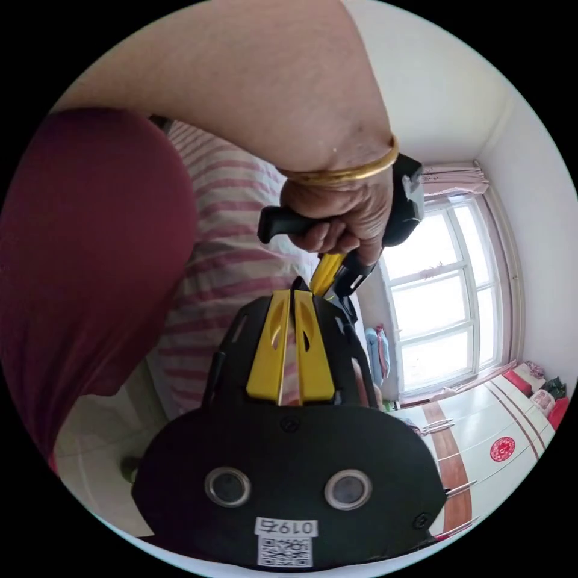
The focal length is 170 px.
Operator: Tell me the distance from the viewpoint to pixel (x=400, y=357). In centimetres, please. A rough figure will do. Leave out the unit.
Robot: 251
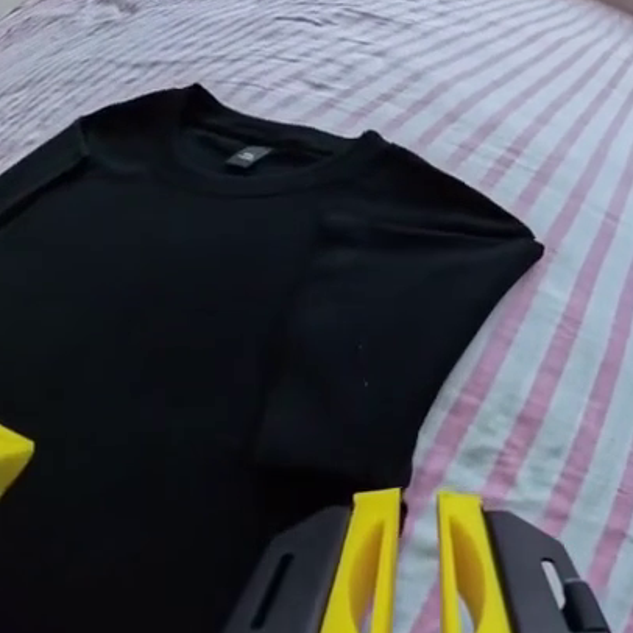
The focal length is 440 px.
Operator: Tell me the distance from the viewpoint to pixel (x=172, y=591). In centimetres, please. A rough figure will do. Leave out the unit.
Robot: 23
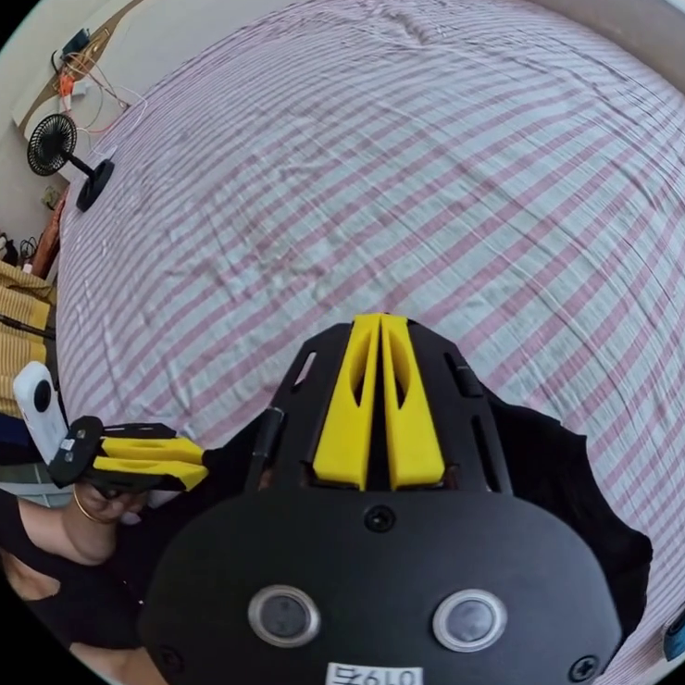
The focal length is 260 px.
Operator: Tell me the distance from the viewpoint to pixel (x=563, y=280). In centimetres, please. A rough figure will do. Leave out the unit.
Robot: 21
